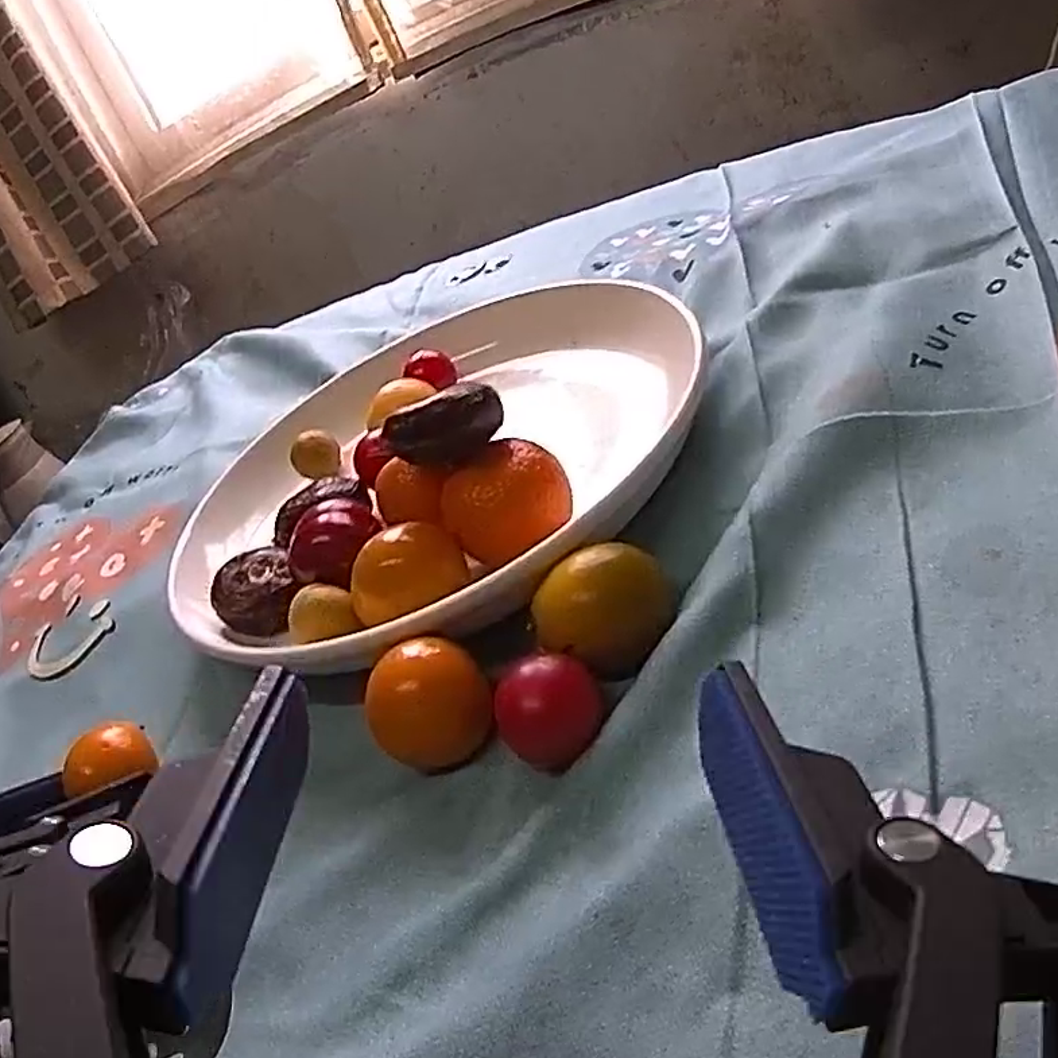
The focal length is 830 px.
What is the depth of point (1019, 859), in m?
0.126
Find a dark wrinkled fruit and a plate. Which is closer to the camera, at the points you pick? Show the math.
Dark wrinkled fruit: pixel (434, 434), depth ≈ 28.2 cm
Plate: pixel (590, 367), depth ≈ 39.4 cm
Depths: 28.2 < 39.4
Closer: dark wrinkled fruit
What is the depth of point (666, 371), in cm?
34.2
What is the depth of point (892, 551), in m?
0.213
